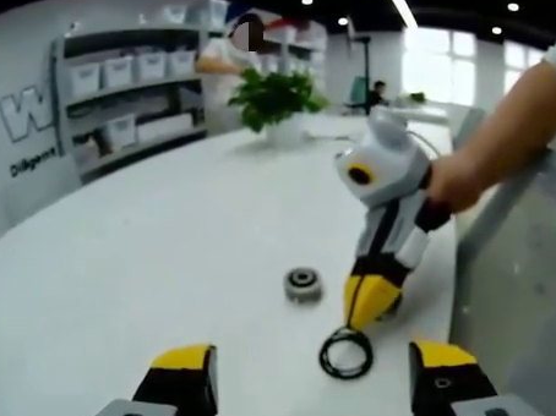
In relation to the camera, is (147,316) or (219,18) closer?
(147,316)

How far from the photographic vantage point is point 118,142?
1.981 m

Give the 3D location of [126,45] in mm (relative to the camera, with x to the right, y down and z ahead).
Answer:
(-1511, -1576, 1854)

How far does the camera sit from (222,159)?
0.869 meters

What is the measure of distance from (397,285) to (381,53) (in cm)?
511.8

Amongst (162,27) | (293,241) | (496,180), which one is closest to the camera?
(496,180)

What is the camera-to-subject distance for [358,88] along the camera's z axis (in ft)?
6.367

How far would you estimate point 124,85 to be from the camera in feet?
5.593

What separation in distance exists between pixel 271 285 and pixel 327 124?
53.23 inches

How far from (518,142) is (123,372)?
0.481m

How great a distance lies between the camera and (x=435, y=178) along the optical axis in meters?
0.220

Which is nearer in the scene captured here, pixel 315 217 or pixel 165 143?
pixel 315 217

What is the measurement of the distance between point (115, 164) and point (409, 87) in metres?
4.603

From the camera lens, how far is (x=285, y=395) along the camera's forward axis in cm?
16.6

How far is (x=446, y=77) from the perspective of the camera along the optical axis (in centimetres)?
346.1

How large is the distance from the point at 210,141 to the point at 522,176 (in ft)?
4.271

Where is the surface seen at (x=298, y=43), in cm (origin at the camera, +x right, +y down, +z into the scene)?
(23.1, -254.2, 344.1)

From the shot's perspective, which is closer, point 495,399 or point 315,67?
point 495,399

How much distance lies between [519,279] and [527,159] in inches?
5.78

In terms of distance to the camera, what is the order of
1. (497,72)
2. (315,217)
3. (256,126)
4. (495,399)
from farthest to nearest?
(497,72)
(256,126)
(315,217)
(495,399)

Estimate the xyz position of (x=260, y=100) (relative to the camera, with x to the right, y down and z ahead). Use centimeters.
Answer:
(-6.9, -37.3, 85.8)

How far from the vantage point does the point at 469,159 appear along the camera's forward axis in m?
0.215

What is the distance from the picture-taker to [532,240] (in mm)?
192
